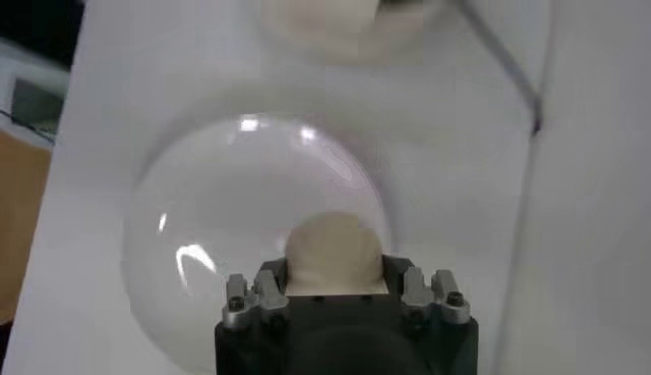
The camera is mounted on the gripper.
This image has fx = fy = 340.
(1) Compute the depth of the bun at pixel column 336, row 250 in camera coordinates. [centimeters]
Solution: Around 23.6 centimetres
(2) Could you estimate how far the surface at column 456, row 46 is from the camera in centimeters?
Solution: Around 47.3 centimetres
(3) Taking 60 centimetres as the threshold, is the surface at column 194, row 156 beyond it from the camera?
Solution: No
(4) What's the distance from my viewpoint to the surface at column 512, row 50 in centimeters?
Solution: Around 48.1 centimetres
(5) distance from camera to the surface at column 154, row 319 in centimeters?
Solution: Around 40.8 centimetres
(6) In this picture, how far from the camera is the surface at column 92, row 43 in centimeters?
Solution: Around 41.9 centimetres
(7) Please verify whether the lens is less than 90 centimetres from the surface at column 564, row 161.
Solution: Yes
